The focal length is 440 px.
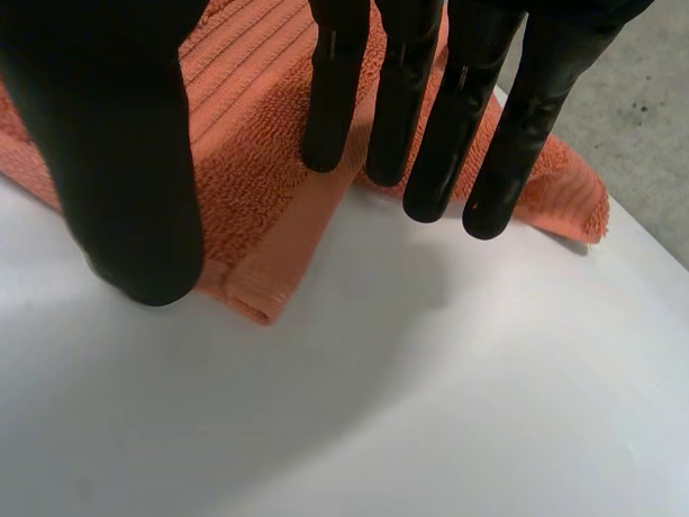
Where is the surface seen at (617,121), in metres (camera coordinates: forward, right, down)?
(0.464, 0.286, -0.143)

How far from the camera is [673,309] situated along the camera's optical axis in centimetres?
31.5

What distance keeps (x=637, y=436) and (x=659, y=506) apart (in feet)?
0.086

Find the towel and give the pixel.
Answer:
(252, 179)

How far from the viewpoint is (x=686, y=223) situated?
0.440 meters

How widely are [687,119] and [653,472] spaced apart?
1.314 ft

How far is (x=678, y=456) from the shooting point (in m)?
0.180

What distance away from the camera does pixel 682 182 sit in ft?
1.430

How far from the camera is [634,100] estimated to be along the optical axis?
0.451 metres

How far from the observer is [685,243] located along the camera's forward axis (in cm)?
44.2

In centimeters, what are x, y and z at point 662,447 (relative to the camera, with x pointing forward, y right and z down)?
(17.8, 12.7, 7.6)

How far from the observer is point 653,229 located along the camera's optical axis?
45.7 cm

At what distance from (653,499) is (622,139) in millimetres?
416

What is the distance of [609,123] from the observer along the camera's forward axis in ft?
1.537

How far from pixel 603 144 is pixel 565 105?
0.061 meters
